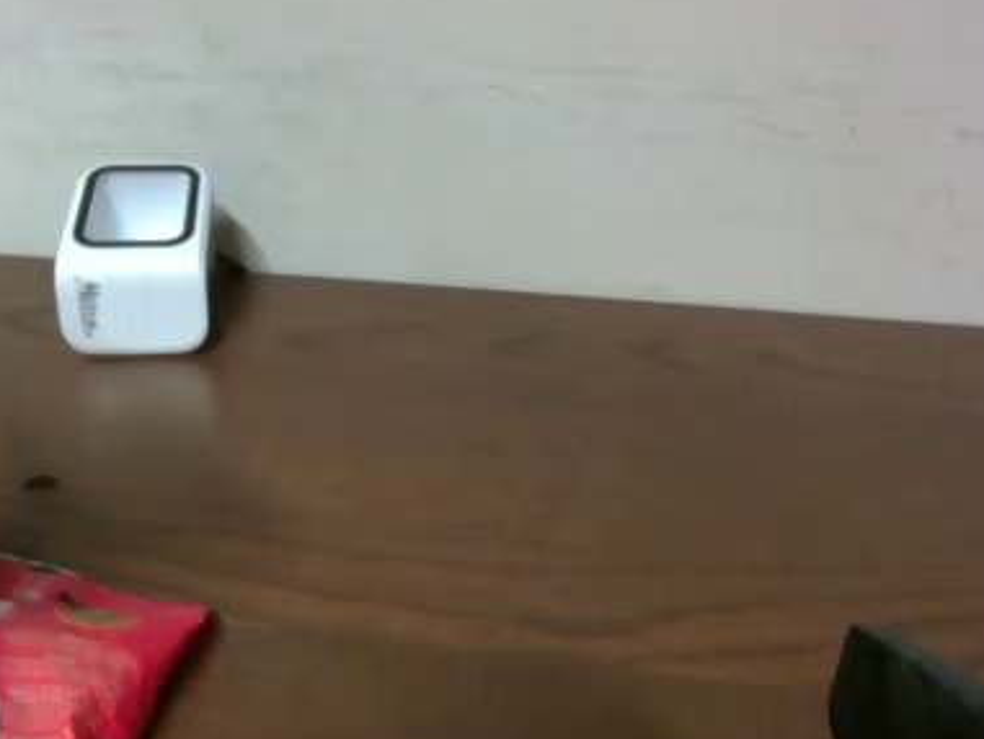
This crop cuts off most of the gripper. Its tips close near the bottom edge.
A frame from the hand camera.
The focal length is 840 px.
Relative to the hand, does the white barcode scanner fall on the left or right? My answer: left.
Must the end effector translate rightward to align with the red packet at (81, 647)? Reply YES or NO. NO.
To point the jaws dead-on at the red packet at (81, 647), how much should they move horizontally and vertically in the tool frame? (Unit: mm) The gripper should go 102 mm to the left and 112 mm down.
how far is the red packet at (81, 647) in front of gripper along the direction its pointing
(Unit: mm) 139 mm or so.
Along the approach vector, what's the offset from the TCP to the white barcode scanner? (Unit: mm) 396 mm in the pointing direction.
